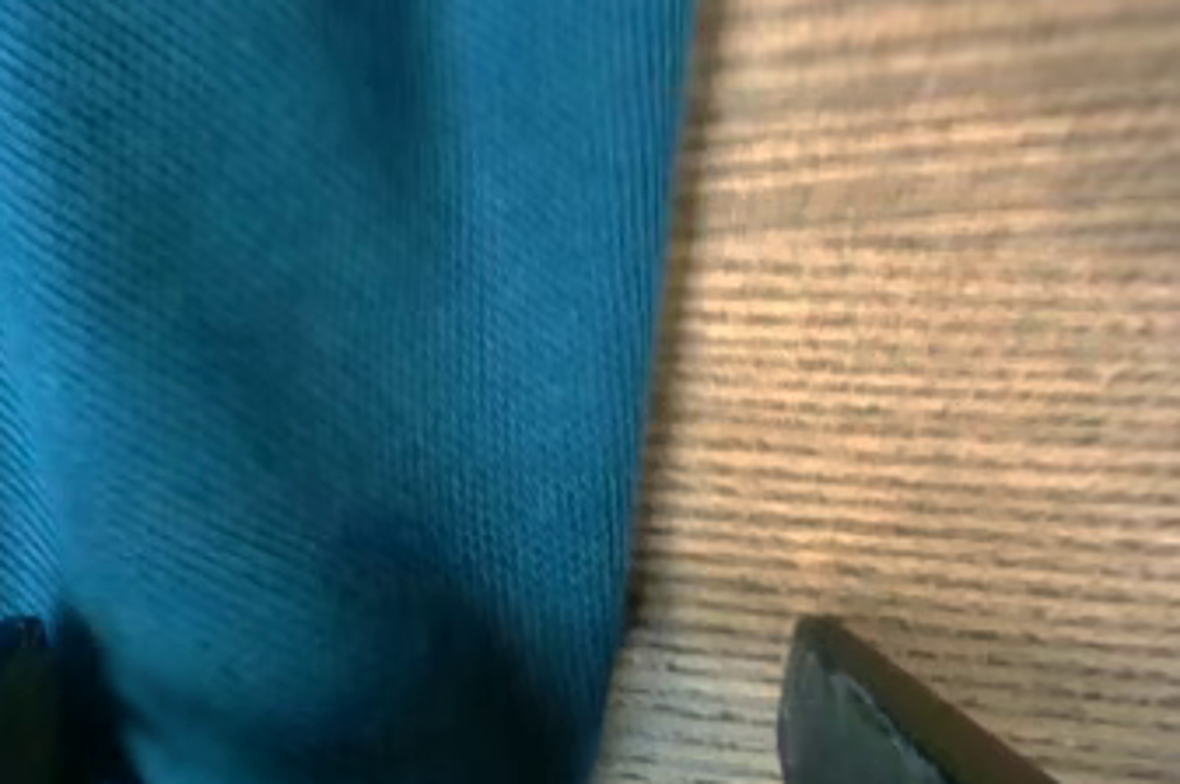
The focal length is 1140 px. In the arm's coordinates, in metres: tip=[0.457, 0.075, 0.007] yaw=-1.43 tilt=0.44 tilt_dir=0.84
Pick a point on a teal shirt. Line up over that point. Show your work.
Teal shirt: at (8, 166)
Going straight down, the gripper lands at: (426, 662)
Gap right in the image ≈ -0.034 m
Gap up in the image ≈ 0.042 m
Image right, in the arm's axes = (cos(yaw), sin(yaw)) = (cos(-1.43), sin(-1.43)) = (0.140, -0.990)
Image up, in the arm's axes = (-sin(yaw), cos(yaw)) = (0.990, 0.140)
Move = gap right × image right + gap up × image up = -0.034 × (0.140, -0.990) + 0.042 × (0.990, 0.140) = (0.037, 0.040) m
Goal = tip + move = (0.457, 0.075) + (0.037, 0.040) = (0.494, 0.115) m
Distance to move = √(0.037² + 0.040²) = 0.054 m
Lined up before moving (within 0.02 m)? 0.054 ≥ 0.02, so no
